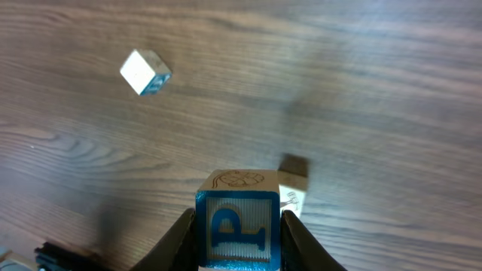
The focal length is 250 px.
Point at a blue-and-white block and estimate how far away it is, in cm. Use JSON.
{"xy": [146, 72], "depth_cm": 22.7}
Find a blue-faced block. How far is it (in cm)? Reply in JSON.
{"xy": [238, 192], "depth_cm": 8.6}
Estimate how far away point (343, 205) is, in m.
0.230
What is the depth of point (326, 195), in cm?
23.3
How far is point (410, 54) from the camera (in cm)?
18.3
